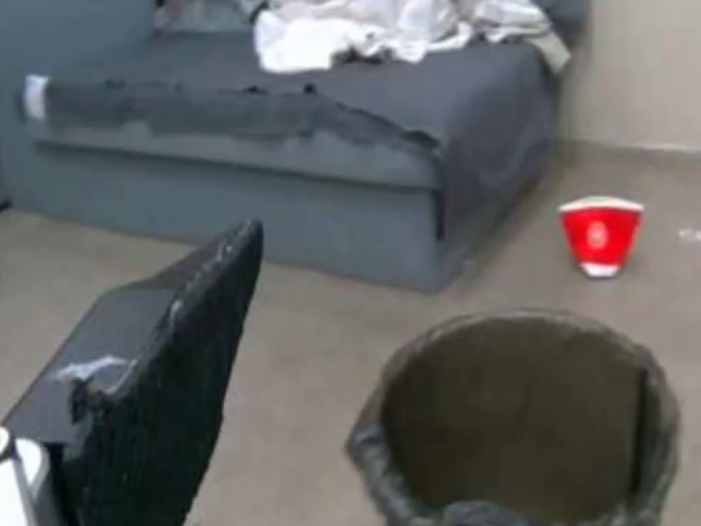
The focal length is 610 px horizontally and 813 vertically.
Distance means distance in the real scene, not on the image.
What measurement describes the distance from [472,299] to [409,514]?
0.753 meters

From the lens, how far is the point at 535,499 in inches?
23.50

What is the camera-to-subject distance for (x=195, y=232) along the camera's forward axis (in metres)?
1.494

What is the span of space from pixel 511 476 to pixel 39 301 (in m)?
1.179

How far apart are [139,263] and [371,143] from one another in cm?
68.3

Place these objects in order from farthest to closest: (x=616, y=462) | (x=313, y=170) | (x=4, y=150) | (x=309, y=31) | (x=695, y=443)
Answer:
(x=4, y=150) → (x=309, y=31) → (x=313, y=170) → (x=695, y=443) → (x=616, y=462)

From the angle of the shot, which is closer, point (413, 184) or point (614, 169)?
point (413, 184)

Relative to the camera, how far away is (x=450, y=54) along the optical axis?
131.7 centimetres

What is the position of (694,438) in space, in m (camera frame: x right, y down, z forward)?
(0.462, 0.179, 0.774)

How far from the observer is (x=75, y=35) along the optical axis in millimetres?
1831

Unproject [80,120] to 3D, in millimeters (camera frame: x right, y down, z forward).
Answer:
(-629, -254, 1563)

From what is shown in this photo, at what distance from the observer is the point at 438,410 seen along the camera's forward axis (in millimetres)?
578

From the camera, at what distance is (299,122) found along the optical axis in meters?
1.182

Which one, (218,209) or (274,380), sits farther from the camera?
(218,209)

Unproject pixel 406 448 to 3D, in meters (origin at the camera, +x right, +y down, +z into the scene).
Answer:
(0.051, 0.124, 0.552)

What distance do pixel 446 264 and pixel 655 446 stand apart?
696mm

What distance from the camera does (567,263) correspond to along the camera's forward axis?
3.868ft

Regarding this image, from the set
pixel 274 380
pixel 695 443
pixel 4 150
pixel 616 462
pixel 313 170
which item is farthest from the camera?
pixel 4 150

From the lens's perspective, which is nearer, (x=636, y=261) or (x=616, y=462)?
(x=616, y=462)

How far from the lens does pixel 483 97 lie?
1.135m

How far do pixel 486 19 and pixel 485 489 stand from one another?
3.183 feet

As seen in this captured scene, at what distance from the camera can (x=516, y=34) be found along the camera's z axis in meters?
1.363

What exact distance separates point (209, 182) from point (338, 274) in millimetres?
344
